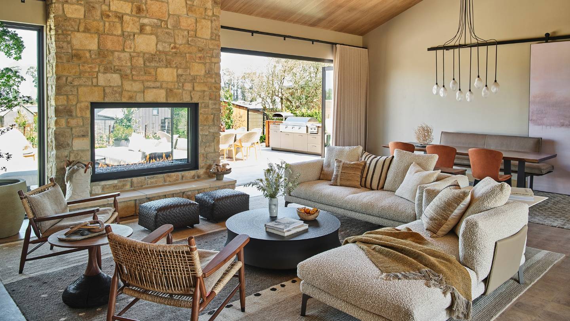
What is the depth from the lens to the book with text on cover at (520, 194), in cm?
419.5
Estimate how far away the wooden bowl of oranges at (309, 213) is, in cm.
404.7
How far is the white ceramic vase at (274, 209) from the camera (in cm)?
415.8
